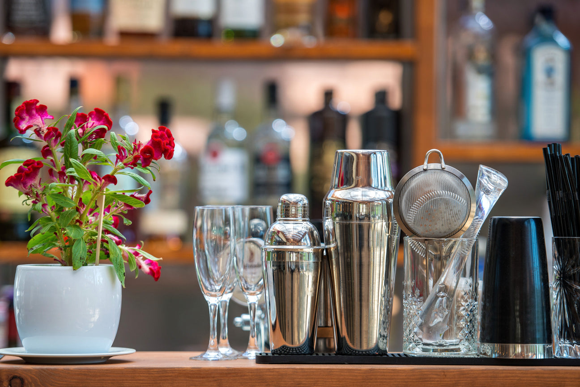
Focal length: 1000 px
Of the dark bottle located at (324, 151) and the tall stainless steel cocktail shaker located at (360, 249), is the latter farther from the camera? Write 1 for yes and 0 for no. 0
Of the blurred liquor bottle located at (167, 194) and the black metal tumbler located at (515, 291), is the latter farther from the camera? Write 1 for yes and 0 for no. 0
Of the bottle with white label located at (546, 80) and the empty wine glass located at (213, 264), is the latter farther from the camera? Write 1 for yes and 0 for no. 0
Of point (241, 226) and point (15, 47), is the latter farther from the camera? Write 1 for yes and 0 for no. 1
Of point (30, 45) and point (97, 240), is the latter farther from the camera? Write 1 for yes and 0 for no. 0
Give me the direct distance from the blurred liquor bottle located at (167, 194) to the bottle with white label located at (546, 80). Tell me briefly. approx 2.7 ft
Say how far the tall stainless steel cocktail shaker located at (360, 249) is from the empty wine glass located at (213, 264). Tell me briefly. approx 0.7 ft
